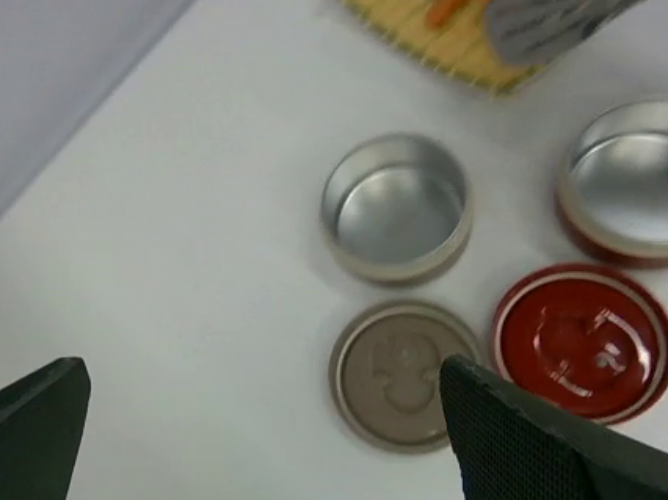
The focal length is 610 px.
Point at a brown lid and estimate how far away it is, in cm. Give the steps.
Pixel: (391, 351)
Edge pixels: (371, 440), (427, 304)
Size in pixels = √((427 - 371)² + (440 - 304)²) = 147 px
Real size ≈ 11.1 cm
Depth = focal length · real size / size in pixels = 610 · 11.1 / 147 = 46.1 cm
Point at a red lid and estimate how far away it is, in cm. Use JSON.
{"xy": [582, 336], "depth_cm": 43.2}
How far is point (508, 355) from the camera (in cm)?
44.1
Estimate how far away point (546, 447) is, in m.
0.092
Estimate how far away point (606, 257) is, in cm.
43.4
